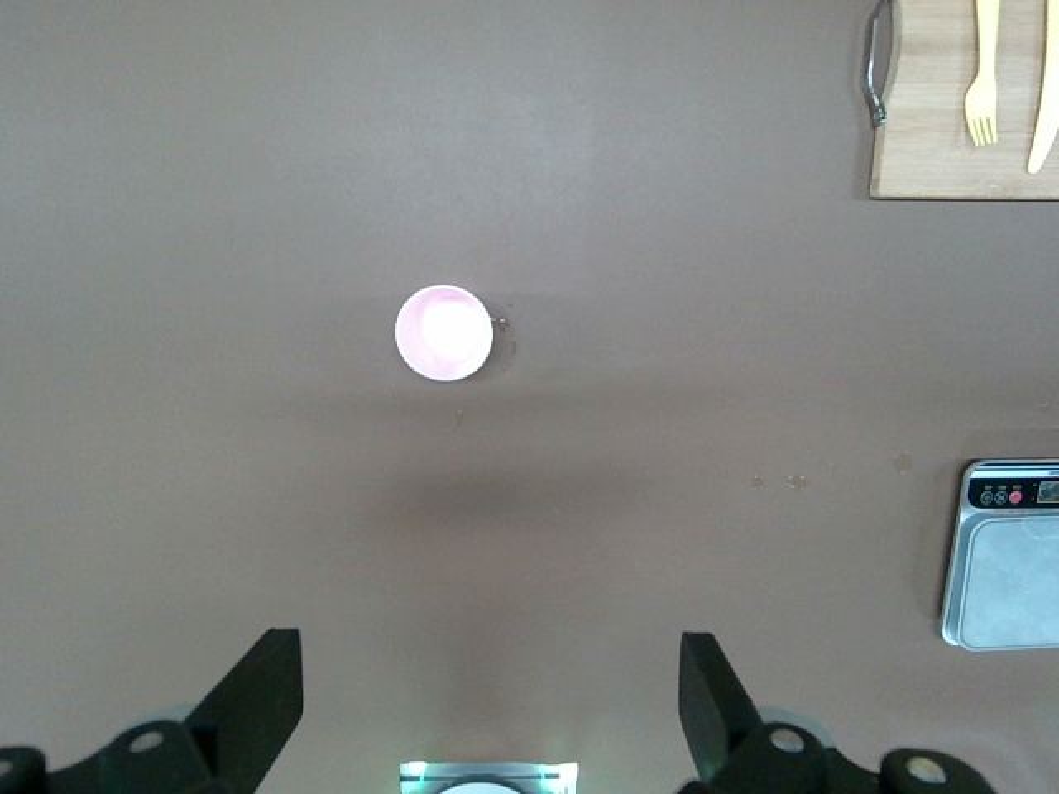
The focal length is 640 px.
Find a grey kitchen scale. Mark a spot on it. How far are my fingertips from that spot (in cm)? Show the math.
Where the fingertips would meet: at (494, 646), depth: about 16.4 cm
Grey kitchen scale: at (1001, 588), depth: about 63.1 cm
Ahead = object depth - fingertip depth = 63.1 - 16.4 = 46.7 cm
Right of the fingertips: about 47.5 cm
Down from the fingertips: about 12.0 cm
Total distance = sqrt(ahead^2 + right^2 + down^2) = sqrt(46.7^2 + 47.5^2 + 12.0^2) = 67.7 cm
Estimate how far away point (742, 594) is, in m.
0.660
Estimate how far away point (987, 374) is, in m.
0.615
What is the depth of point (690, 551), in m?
0.647
